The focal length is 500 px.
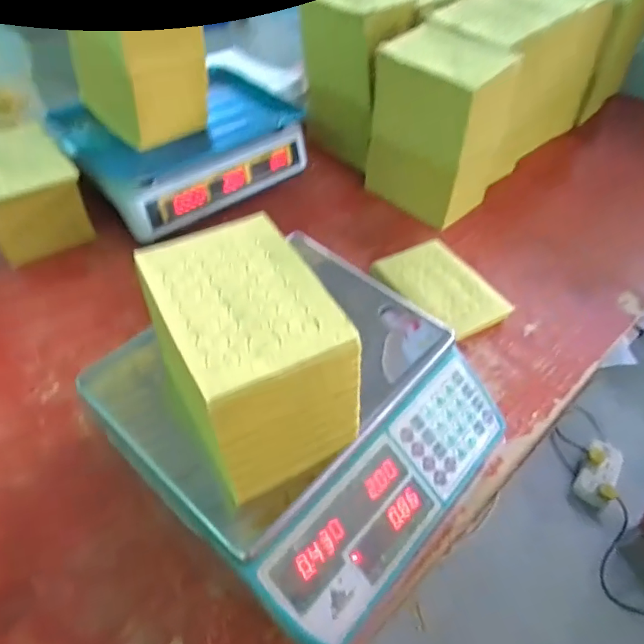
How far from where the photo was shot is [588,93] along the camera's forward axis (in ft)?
3.119

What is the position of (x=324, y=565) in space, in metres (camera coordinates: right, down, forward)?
(0.002, 0.196, 0.402)

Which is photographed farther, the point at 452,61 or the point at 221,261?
the point at 452,61

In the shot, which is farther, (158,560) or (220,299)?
(158,560)

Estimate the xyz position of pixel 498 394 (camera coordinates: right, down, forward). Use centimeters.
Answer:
(21.1, 8.7, 59.6)

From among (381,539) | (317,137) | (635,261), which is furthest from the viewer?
(317,137)

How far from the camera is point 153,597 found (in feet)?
1.424

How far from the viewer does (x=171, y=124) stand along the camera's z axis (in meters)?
0.713

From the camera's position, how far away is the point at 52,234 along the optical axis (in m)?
0.662

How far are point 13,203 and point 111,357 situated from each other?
0.293 m

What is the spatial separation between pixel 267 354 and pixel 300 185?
551 millimetres

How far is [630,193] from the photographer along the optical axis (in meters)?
0.886

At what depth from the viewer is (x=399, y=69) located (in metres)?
0.675

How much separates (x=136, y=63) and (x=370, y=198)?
0.386m

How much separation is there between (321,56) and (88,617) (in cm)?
82.2

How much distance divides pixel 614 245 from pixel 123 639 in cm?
83.5

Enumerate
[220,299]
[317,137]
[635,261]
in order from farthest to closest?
1. [317,137]
2. [635,261]
3. [220,299]

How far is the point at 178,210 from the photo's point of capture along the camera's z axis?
703 mm

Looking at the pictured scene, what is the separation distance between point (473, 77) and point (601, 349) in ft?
1.238

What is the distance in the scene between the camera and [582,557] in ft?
4.221

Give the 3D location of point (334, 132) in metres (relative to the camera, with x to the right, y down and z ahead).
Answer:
(0.023, -0.345, 0.906)

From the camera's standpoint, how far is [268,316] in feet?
1.211

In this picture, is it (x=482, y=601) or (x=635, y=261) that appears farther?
(x=482, y=601)
